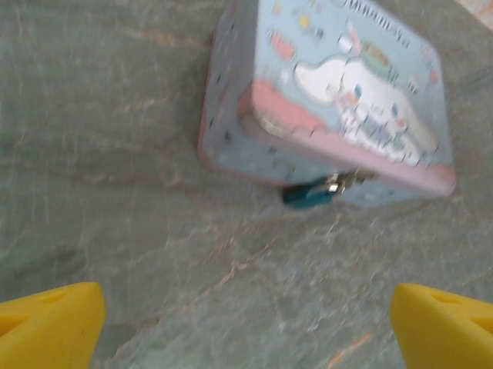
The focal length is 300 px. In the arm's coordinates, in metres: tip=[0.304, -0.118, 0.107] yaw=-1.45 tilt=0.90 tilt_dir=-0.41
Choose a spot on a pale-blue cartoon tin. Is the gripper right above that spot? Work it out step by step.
Pale-blue cartoon tin: at (331, 101)
Where the gripper would land: (159, 288)
Gap right in the image ≈ 0.064 m
Gap up in the image ≈ 0.098 m
Image right, in the arm's axes = (cos(yaw), sin(yaw)) = (cos(-1.45), sin(-1.45)) = (0.121, -0.993)
Image up, in the arm's axes = (-sin(yaw), cos(yaw)) = (0.993, 0.121)
Move = gap right × image right + gap up × image up = 0.064 × (0.121, -0.993) + 0.098 × (0.993, 0.121) = (0.105, -0.052) m
Goal = tip + move = (0.304, -0.118) + (0.105, -0.052) = (0.409, -0.170) m
Length of the move = √(0.105² + (-0.052)²) = 0.117 m
Lined up (within 0.02 m)? 0.117 ≥ 0.02, so no
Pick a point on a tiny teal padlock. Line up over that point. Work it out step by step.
Tiny teal padlock: at (308, 194)
Where the gripper would land: (159, 288)
Gap right in the image ≈ 0.092 m
Gap up in the image ≈ 0.060 m
Image right, in the arm's axes = (cos(yaw), sin(yaw)) = (cos(-1.45), sin(-1.45)) = (0.121, -0.993)
Image up, in the arm's axes = (-sin(yaw), cos(yaw)) = (0.993, 0.121)
Move = gap right × image right + gap up × image up = 0.092 × (0.121, -0.993) + 0.060 × (0.993, 0.121) = (0.071, -0.084) m
Goal = tip + move = (0.304, -0.118) + (0.071, -0.084) = (0.375, -0.202) m
Length of the move = √(0.071² + (-0.084)²) = 0.110 m
Lined up to begin with (within 0.02 m)? 0.110 ≥ 0.02, so no
